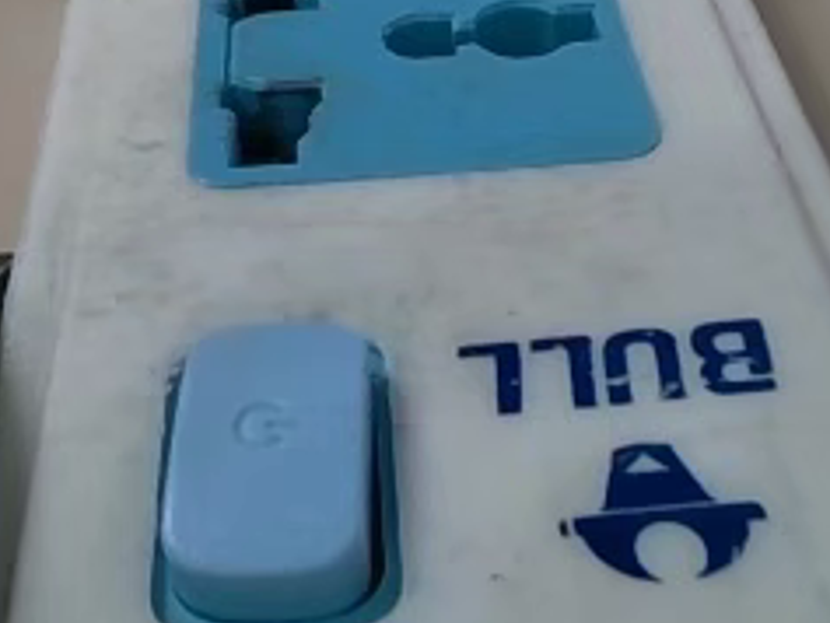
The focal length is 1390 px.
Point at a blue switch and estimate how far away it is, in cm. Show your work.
Position in the image: (281, 400)
Edges: (167, 474), (380, 478)
Size in pixels = √((380 - 167)² + (478 - 474)²) = 213 px
True size ≈ 1.1 cm
Distance from the camera = focal length × true size / size in pixels = 1390 × 1.1 / 213 = 7.2 cm
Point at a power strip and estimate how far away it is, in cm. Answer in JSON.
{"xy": [474, 477], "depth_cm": 7.1}
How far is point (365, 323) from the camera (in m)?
0.079
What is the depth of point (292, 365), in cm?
7.4
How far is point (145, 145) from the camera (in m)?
0.095
